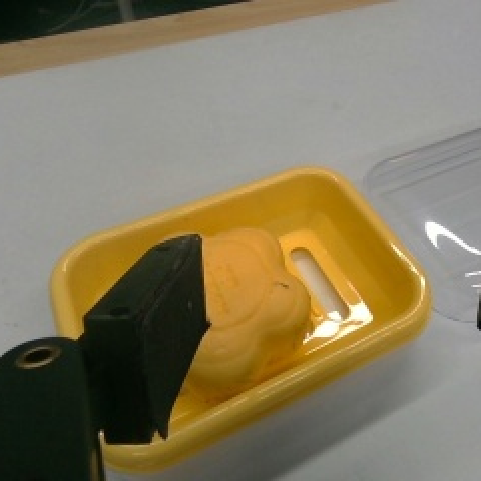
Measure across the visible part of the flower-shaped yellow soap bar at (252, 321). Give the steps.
True span: about 5.7 cm
Edge pixels: (245, 387), (262, 232)
Apparent span = sqrt((262 - 245)^2 + (387 - 232)^2) = 156 px
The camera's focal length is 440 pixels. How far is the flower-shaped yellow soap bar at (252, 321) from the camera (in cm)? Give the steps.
Depth = focal length * true span / apparent span = 440 * 5.7 / 156 = 16.1 cm
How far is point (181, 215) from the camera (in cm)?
18.1
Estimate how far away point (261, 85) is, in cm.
30.6
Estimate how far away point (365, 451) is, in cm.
16.1
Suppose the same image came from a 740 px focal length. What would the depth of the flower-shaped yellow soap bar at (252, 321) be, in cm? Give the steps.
Depth = focal length * true span / apparent span = 740 * 5.7 / 156 = 27.0 cm
